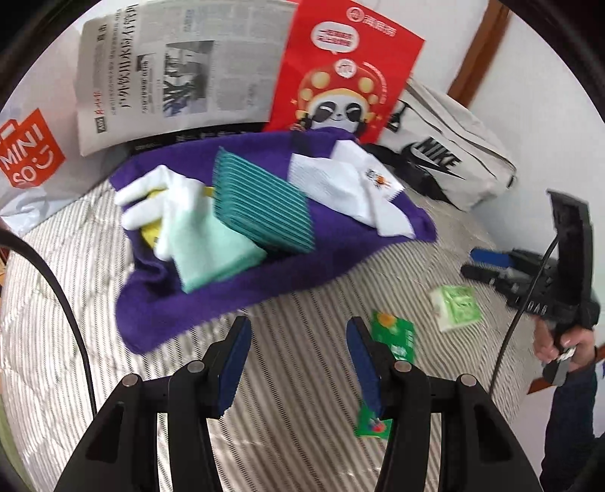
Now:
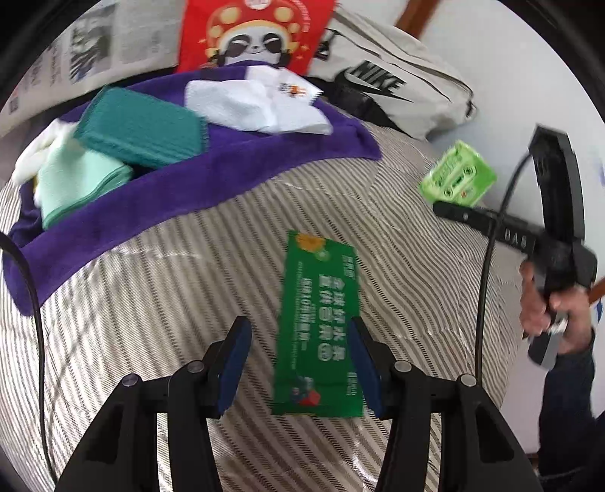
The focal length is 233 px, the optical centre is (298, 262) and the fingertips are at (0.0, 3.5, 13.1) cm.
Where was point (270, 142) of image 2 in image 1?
[367, 239]
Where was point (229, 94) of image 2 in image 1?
[329, 178]
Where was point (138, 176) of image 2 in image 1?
[272, 259]
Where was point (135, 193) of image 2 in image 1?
[273, 277]
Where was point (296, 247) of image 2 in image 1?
[377, 323]
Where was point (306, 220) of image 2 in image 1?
[384, 301]
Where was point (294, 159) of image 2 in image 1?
[378, 248]
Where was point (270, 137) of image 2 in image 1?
[366, 233]
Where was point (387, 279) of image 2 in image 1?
[432, 349]
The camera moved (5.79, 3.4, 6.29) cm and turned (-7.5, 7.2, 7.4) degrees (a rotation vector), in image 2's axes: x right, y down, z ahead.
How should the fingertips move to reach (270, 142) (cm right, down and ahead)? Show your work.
Same point in image 1: (367, 239)
Lens distortion: too large to triangulate
Depth: about 16.0 cm
Right of the camera: about -2.2 cm
Down from the camera: about -9.2 cm
Offset = (right, down, depth) - fingertips = (-2.2, -9.2, 16.0) - (0.0, 3.5, 13.1) = (-2.2, -12.7, 2.9) cm
Is that point where the fingertips would close? no
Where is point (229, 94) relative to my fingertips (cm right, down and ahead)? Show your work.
Same point in image 1: (329, 178)
Lens distortion: too large to triangulate
Depth: about 17.6 cm
Right of the camera: about -6.7 cm
Down from the camera: about -16.4 cm
Offset = (right, down, depth) - fingertips = (-6.7, -16.4, 17.6) - (0.0, 3.5, 13.1) = (-6.7, -19.9, 4.5) cm
Is that point where the fingertips would close? no
